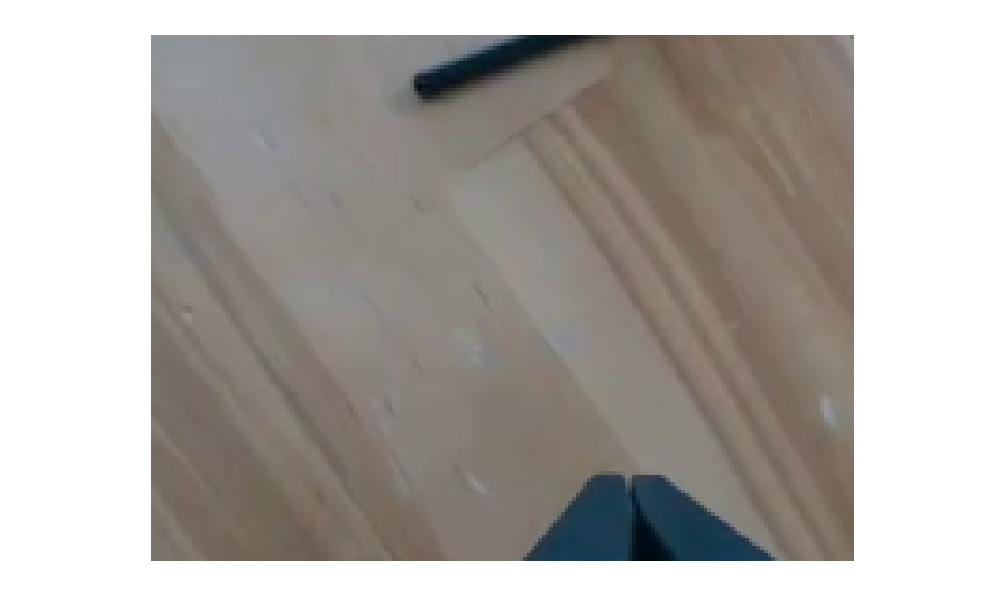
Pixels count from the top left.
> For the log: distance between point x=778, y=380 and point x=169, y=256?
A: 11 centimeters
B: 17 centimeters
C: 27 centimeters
A
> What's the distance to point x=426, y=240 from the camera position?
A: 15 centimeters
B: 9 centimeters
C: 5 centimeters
A
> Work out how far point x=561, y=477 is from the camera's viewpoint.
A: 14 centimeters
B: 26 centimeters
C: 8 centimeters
A
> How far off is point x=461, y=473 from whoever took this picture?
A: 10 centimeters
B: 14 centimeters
B
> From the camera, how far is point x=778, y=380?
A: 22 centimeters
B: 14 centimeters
B
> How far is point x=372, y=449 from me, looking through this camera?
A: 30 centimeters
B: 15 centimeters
B
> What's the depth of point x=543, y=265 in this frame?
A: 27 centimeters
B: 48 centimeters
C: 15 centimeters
C
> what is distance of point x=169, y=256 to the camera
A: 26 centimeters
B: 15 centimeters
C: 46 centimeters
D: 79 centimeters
B
